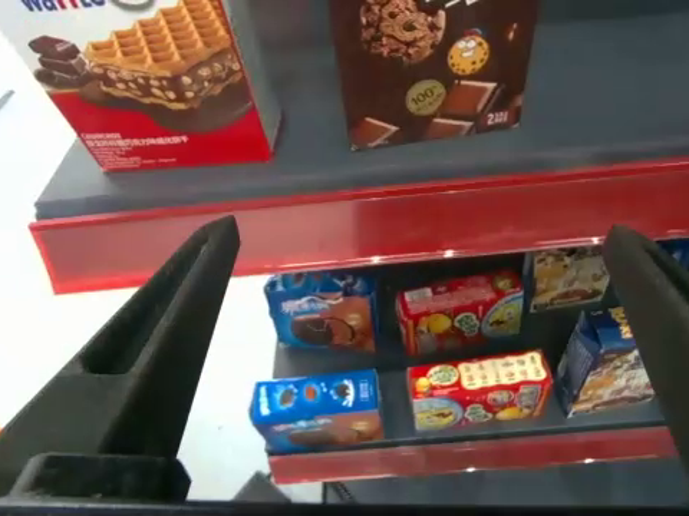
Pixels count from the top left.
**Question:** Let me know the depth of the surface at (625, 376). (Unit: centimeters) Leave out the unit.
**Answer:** 42.1

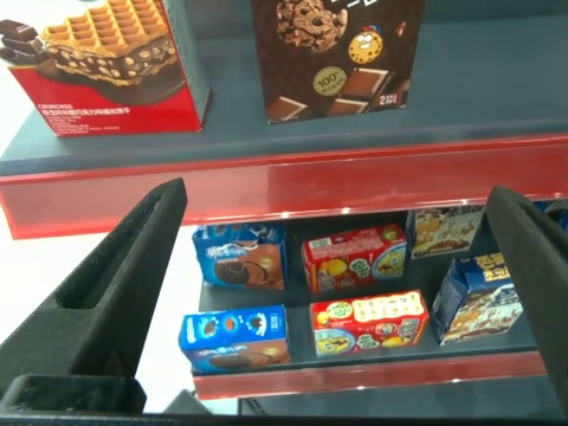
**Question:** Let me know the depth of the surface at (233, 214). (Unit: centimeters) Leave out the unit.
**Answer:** 22.7

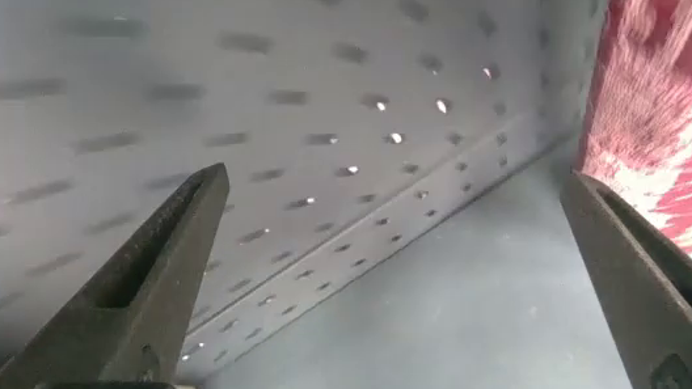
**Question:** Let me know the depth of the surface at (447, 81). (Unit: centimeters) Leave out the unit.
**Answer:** 17.3

